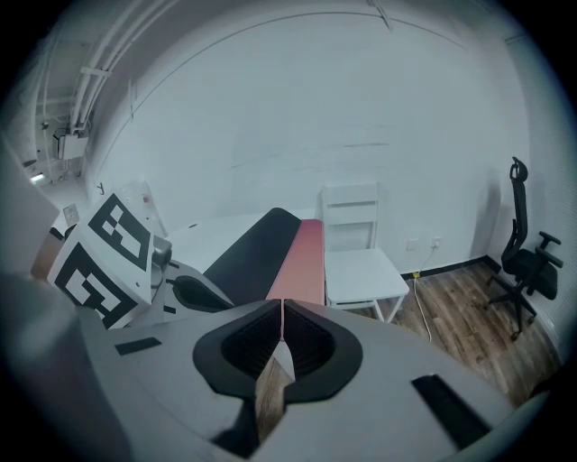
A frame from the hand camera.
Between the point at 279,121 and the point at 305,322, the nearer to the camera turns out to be the point at 305,322.
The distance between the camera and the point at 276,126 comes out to 66 cm.
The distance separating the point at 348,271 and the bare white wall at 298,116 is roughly 88 cm.
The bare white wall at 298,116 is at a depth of 62 cm.
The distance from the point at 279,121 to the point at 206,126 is 50 cm.
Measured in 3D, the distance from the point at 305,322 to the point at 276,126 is 88 cm.
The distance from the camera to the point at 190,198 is 94 cm.
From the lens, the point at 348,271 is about 67 cm away.
